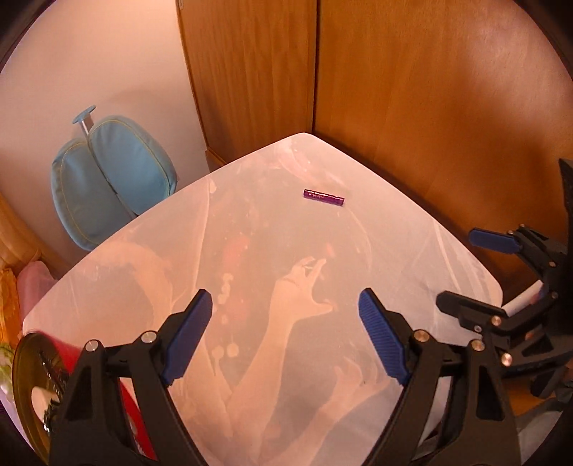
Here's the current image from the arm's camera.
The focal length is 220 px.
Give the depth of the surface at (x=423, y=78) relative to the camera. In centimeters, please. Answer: about 20.2 centimeters
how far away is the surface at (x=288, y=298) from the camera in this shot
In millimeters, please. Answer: about 231 millimeters
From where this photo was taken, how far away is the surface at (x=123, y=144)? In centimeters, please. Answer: about 49.2 centimeters
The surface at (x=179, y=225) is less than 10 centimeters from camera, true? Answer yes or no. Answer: no
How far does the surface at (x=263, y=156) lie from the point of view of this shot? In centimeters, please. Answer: about 37.6 centimeters
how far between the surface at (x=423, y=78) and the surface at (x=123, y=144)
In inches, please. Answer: about 29.4 inches
